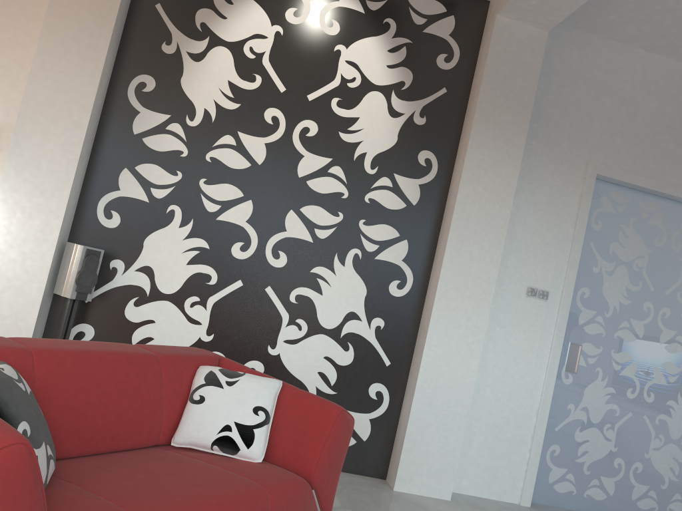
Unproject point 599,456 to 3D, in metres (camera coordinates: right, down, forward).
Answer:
(1.93, 1.51, 4.43)

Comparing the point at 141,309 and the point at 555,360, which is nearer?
the point at 141,309

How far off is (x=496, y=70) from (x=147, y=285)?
2771 millimetres

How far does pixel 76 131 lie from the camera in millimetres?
3616

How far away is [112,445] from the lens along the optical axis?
230 cm

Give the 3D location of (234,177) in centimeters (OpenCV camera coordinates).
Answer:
(-71, -52, 396)

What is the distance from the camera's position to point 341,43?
4.11m

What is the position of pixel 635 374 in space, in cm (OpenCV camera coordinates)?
(224, 91, 450)

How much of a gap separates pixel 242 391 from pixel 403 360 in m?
1.73

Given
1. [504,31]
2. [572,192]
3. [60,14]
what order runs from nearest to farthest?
[60,14] < [504,31] < [572,192]

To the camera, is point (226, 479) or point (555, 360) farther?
point (555, 360)

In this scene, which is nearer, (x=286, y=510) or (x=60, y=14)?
(x=286, y=510)

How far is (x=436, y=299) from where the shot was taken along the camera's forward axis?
396cm

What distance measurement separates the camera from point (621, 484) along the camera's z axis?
4448 millimetres

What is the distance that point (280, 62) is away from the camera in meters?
4.04

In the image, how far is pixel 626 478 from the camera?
4456 millimetres

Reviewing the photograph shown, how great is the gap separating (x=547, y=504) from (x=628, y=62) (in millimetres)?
3365

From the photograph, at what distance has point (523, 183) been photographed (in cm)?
430

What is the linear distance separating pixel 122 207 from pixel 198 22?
4.38 ft

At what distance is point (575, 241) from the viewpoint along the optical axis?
14.2ft

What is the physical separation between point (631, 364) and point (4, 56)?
16.0 ft

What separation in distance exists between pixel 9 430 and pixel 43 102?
2796mm

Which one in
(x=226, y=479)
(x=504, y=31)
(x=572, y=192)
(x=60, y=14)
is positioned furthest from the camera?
(x=572, y=192)
